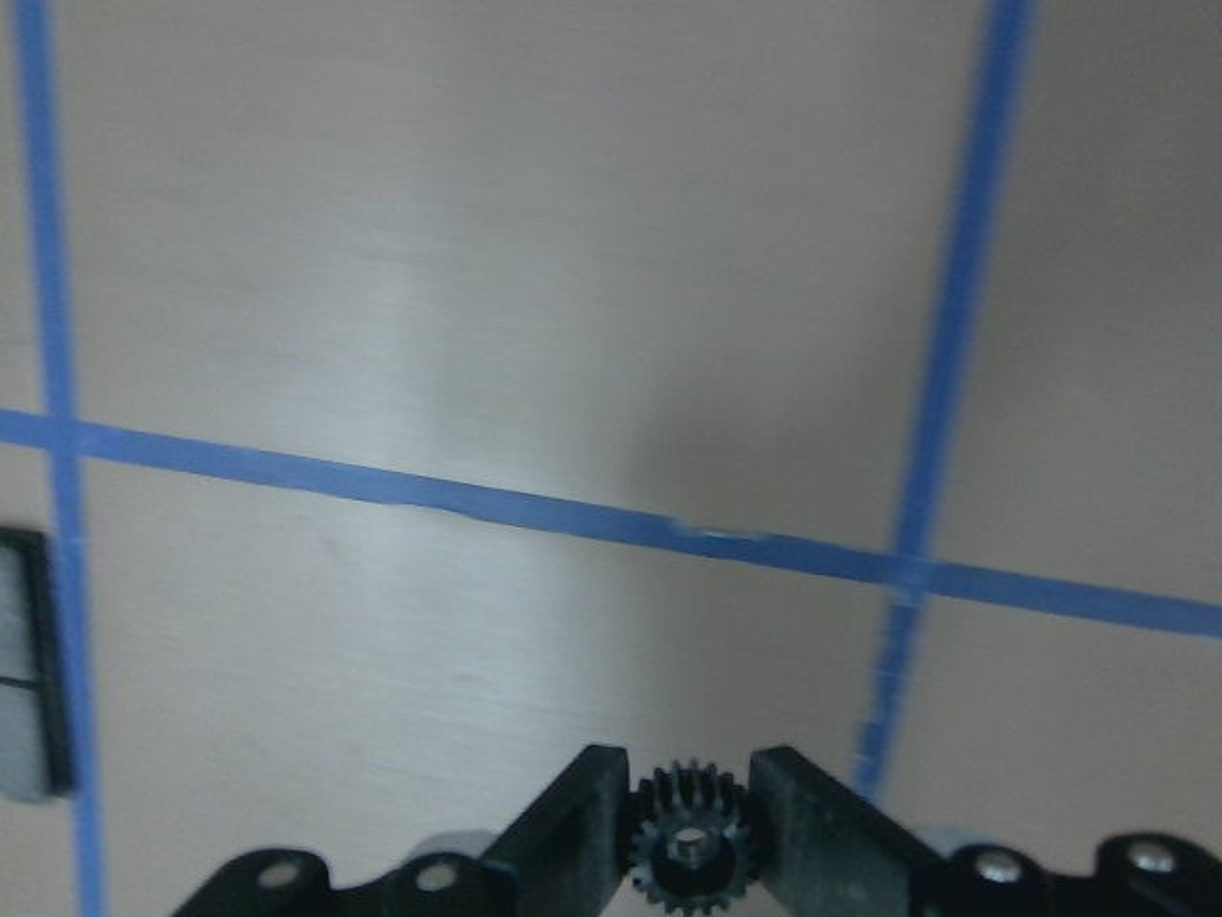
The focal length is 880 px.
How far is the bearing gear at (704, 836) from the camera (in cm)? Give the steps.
Actual span ≈ 1.8 cm
Edge pixels: (633, 844), (749, 832)
Span in pixels = √((749 − 633)² + (844 − 832)²) = 117 px
Depth = focal length × actual span ÷ span in pixels = 880 × 1.8 ÷ 117 = 13.5 cm
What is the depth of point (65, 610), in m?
0.263
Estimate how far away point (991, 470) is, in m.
0.233
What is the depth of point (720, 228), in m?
0.221
